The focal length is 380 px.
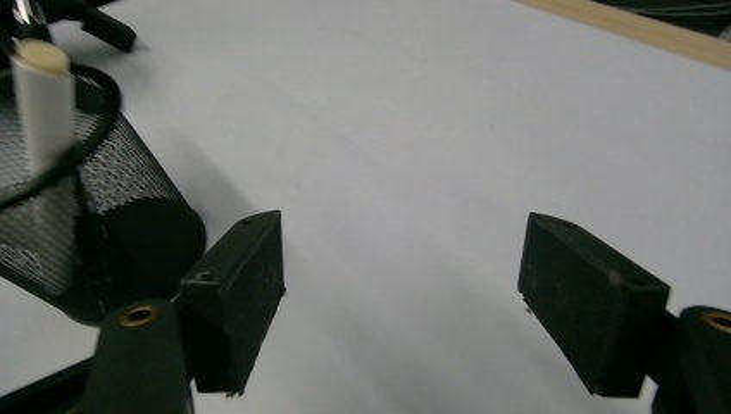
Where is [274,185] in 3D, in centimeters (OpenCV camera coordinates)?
(-5.9, -1.4, 24.7)

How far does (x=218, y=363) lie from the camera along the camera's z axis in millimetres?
72

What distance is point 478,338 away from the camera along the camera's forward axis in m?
0.181

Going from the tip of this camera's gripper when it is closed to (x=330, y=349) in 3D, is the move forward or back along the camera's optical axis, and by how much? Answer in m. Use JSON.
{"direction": "forward", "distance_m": 0.069}

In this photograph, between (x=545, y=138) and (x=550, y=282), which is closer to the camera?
(x=550, y=282)

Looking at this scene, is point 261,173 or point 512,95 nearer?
point 261,173

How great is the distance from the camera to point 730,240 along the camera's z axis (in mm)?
205

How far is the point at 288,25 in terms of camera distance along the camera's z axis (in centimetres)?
37.8

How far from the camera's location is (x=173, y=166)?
262mm

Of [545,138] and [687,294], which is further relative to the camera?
[545,138]

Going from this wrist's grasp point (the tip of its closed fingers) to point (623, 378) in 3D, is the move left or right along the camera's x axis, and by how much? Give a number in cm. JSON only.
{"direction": "right", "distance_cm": 4.3}

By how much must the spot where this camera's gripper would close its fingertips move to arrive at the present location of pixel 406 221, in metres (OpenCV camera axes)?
(0.016, 0.002, 0.112)

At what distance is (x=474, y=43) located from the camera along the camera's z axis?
0.339 meters

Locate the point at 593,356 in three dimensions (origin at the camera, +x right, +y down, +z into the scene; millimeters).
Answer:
(47, 31, 76)

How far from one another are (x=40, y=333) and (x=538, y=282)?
239 mm

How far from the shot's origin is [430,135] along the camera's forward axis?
0.880 ft

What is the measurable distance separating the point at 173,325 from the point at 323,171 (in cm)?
19.3

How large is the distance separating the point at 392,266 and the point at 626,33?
14.01 inches

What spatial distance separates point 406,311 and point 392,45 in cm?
25.3

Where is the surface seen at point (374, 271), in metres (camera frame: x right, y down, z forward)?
(0.006, 0.036, 0.205)

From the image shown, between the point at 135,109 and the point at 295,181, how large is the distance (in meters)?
0.167

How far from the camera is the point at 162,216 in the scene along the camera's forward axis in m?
0.190

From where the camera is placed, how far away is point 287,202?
23.8 cm

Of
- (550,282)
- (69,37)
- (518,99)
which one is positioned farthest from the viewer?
(69,37)

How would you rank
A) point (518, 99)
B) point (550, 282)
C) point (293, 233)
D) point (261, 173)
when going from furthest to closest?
point (518, 99), point (261, 173), point (293, 233), point (550, 282)

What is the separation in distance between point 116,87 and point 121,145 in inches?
0.95

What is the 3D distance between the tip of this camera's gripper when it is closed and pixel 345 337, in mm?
95
